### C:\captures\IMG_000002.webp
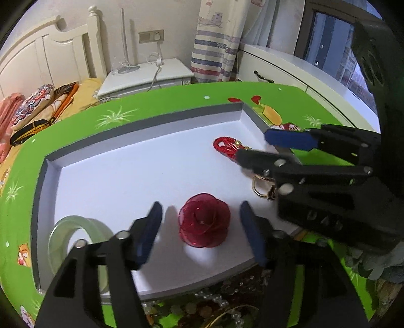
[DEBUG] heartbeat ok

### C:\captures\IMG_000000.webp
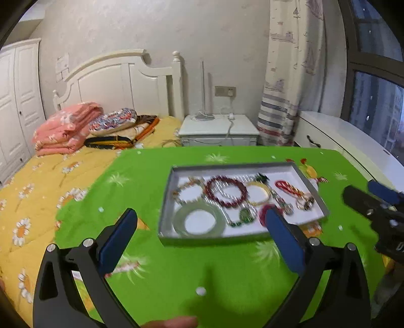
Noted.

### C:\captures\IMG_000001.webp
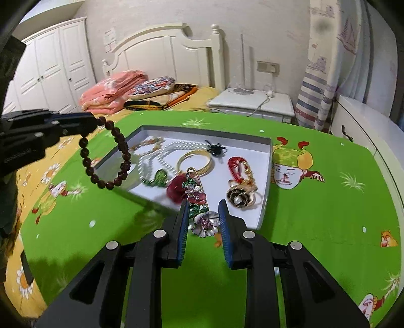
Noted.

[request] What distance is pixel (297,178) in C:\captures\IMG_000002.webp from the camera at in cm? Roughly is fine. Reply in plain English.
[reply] 8 centimeters from the camera.
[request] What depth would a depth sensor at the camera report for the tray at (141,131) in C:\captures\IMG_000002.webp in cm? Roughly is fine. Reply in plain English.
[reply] I'd say 18 centimeters.
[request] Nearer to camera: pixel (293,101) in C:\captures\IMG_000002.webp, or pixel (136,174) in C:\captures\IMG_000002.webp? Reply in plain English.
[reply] Closer: pixel (136,174) in C:\captures\IMG_000002.webp
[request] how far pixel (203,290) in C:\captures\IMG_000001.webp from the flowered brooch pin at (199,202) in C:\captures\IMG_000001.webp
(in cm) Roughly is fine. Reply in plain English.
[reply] About 10 centimeters, straight-line.
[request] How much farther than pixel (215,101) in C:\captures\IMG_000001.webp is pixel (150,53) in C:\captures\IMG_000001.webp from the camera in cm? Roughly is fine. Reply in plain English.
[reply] My estimate is 22 centimeters.
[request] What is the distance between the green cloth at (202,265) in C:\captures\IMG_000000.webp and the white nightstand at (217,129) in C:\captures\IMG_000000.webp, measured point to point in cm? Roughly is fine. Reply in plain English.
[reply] The distance is about 90 centimeters.
